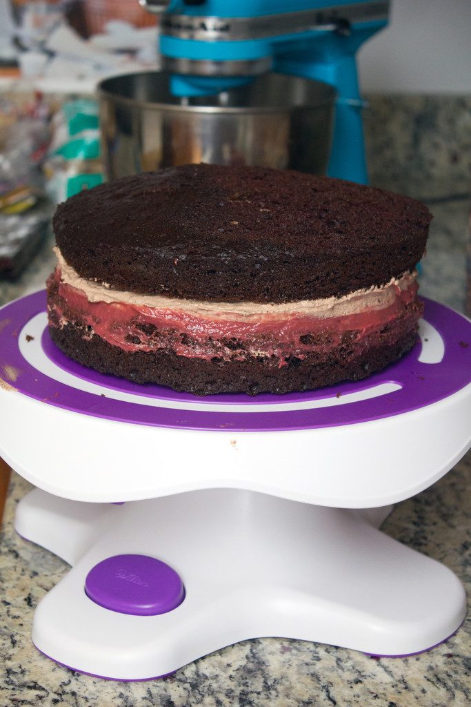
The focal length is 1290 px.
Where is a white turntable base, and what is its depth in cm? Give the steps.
Position in the image: (234, 581)
Edges: (19, 531), (461, 585)
Size in pixels = sqrt((461 - 19)**2 + (585 - 531)**2) = 445 px
Physical size ~ 27.1 cm
Depth = focal length * physical size / size in pixels = 1290 * 27.1 / 445 = 78.6 cm
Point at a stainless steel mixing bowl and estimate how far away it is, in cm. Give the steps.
Position in the image: (214, 124)
Edges: (100, 124), (331, 124)
Size in pixels = 331 - 100 = 231 px
Physical size ~ 18.2 cm
Depth = focal length * physical size / size in pixels = 1290 * 18.2 / 231 = 101.6 cm
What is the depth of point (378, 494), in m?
0.728
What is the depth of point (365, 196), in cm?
81.0
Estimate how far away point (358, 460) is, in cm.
72.1
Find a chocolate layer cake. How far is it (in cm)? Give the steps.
Position in the image: (236, 277)
Edges: (50, 281), (414, 277)
Size in pixels = sqrt((414 - 50)**2 + (281 - 277)**2) = 364 px
Physical size ~ 21.6 cm
Depth = focal length * physical size / size in pixels = 1290 * 21.6 / 364 = 76.5 cm
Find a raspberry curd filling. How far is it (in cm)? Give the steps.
Position in the image: (226, 320)
Edges: (51, 317), (412, 322)
Size in pixels = sqrt((412 - 51)**2 + (322 - 317)**2) = 361 px
Physical size ~ 21.3 cm
Depth = focal length * physical size / size in pixels = 1290 * 21.3 / 361 = 76.1 cm
